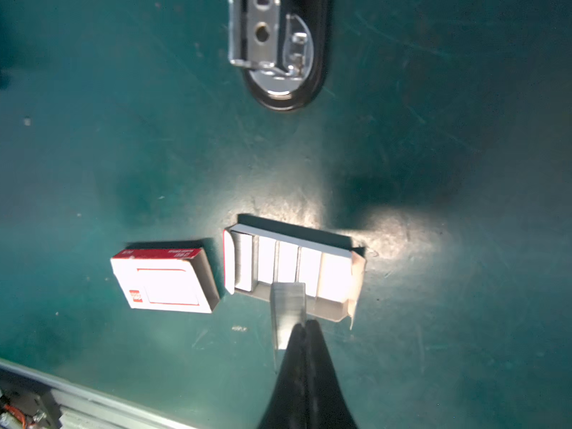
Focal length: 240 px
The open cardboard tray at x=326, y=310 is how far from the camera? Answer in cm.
15cm
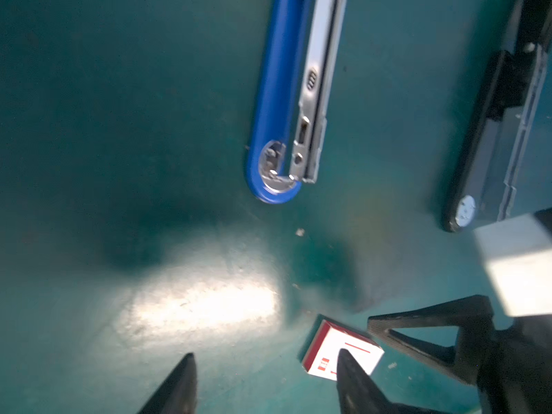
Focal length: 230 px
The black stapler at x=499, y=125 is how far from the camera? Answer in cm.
23cm
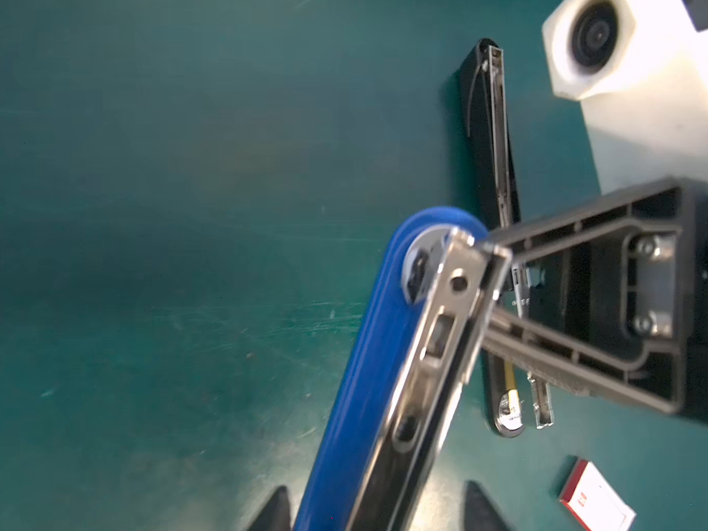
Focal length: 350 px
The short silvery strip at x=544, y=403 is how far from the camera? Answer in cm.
26cm
